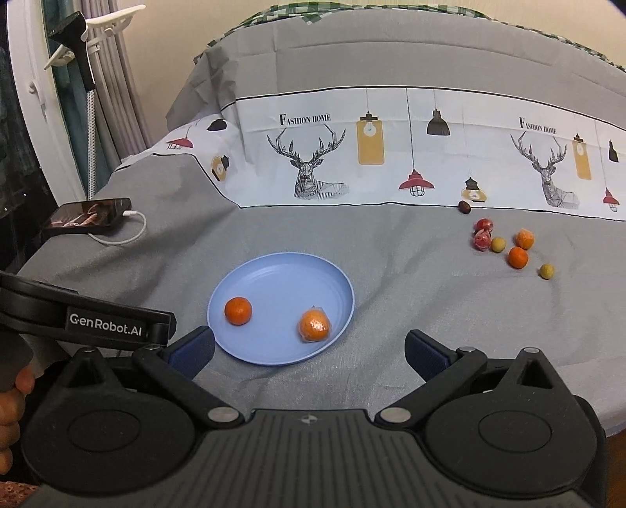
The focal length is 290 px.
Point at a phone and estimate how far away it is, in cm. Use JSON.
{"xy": [81, 217], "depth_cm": 35.1}
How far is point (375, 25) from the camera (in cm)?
54.7
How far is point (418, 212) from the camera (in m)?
0.561
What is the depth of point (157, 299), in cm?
42.2
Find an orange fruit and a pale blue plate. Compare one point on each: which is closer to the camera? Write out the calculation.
Orange fruit: pixel (238, 311), depth ≈ 38.2 cm
Pale blue plate: pixel (281, 284), depth ≈ 44.3 cm
Comparison: 38.2 < 44.3
Answer: orange fruit
